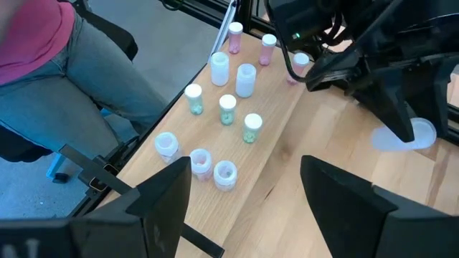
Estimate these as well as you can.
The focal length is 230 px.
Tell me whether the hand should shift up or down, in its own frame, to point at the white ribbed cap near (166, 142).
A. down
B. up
A.
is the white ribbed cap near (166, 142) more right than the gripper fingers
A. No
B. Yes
A.
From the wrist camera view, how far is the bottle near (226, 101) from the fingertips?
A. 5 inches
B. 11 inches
B.
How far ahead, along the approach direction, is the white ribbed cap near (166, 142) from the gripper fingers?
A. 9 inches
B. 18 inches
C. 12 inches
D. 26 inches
A.
